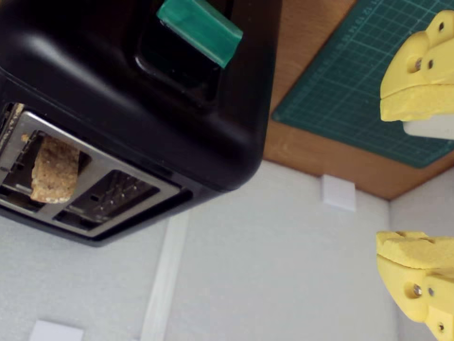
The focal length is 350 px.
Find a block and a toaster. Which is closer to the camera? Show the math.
Block: pixel (337, 187), depth ≈ 75.7 cm
Toaster: pixel (94, 81), depth ≈ 23.7 cm
Compare the depths: 23.7 < 75.7
Closer to the camera: toaster
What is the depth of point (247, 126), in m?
0.29
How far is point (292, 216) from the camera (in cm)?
71.4
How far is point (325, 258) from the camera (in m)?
0.69
